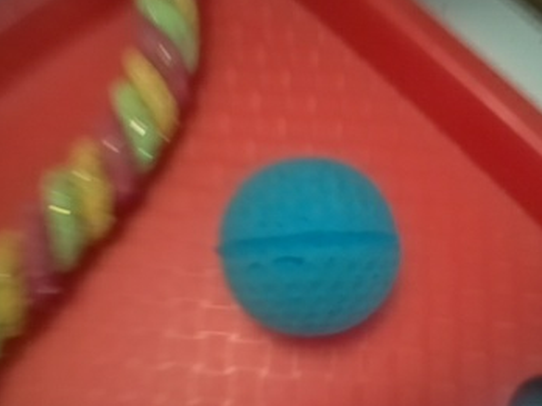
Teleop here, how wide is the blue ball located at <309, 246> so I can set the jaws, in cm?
3.8 cm or so.

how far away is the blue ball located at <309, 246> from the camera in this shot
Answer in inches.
Approximately 3.9 in.

